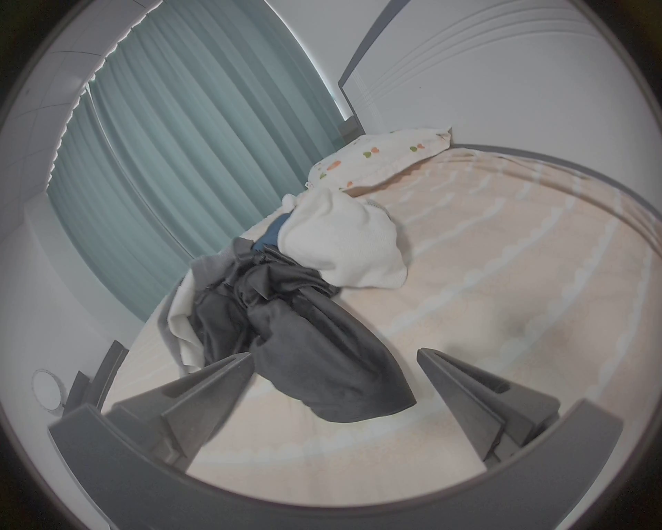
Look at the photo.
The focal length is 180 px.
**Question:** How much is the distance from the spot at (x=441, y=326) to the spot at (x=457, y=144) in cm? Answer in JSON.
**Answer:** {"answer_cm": 49.7}

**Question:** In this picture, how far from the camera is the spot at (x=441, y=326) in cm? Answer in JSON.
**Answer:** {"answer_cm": 13.9}

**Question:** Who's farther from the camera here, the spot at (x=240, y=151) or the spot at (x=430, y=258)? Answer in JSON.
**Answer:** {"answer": "spot at (x=240, y=151)"}

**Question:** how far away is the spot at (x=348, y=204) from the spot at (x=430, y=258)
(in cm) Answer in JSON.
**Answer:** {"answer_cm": 12.4}

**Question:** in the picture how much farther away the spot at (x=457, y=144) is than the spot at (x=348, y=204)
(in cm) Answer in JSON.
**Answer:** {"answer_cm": 12.9}

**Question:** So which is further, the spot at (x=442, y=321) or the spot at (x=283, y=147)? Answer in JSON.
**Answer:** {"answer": "spot at (x=283, y=147)"}

